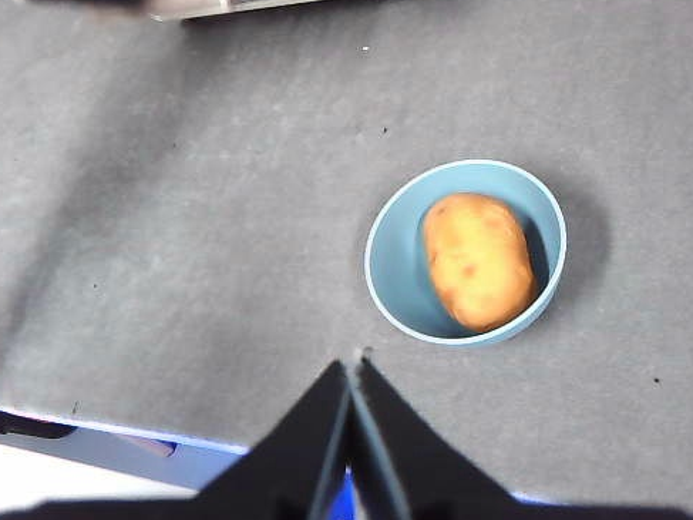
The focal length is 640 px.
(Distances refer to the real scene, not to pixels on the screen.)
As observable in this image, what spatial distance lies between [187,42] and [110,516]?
0.68 m

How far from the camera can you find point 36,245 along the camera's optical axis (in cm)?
62.6

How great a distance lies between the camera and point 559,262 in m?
0.35

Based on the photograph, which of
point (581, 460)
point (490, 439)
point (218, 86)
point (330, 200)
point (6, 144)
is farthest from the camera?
point (6, 144)

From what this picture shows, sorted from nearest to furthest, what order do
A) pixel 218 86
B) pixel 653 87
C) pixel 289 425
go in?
pixel 289 425
pixel 653 87
pixel 218 86

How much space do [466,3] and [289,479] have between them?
521 mm

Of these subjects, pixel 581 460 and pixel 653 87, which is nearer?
pixel 581 460

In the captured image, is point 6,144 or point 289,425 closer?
point 289,425

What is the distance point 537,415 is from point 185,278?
299 millimetres

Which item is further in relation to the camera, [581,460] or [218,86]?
[218,86]

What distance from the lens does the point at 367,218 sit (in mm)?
482

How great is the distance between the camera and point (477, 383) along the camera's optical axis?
39.7 cm

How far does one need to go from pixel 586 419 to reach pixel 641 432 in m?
0.03

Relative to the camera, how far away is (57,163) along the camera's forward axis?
0.67 metres

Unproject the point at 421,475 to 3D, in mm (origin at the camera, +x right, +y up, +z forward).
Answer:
(10, -28, 85)

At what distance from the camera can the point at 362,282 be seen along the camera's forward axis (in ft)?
1.51

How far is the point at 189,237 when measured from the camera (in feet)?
1.80

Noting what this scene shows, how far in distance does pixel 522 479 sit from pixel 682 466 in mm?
82

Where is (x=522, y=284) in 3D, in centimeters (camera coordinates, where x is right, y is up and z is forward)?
(10.1, -1.4, 36.5)

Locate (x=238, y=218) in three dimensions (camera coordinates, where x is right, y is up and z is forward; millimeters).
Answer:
(-90, 34, 534)

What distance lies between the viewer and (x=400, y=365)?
42.4 centimetres

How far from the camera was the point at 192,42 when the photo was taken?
664 millimetres
